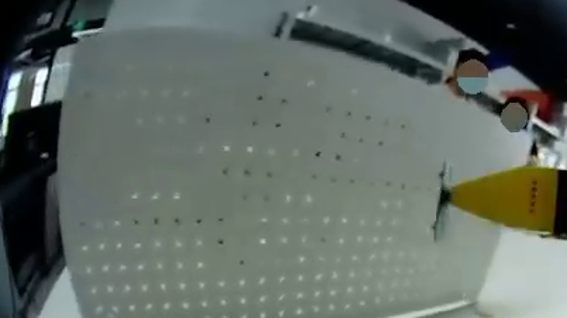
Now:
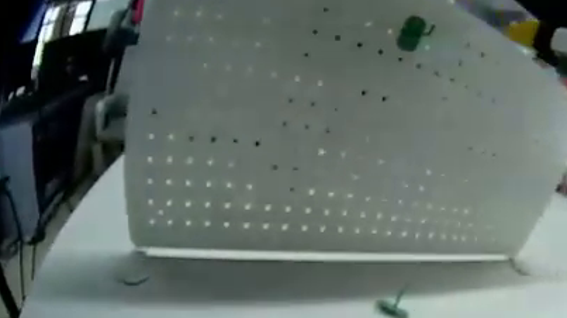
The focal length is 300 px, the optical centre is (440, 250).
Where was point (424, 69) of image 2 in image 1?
[334, 135]
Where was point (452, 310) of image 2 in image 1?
out of view
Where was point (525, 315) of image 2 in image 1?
out of view
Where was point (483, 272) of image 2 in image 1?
out of view
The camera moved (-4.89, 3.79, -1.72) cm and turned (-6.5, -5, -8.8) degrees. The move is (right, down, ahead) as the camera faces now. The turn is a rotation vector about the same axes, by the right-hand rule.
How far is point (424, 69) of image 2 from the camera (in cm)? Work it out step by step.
In image 1: (334, 135)
Lens distortion: too large to triangulate
Depth ≈ 30.8 cm
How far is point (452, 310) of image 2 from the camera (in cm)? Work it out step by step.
In image 1: out of view, so can't triangulate
Depth ≈ 42.9 cm
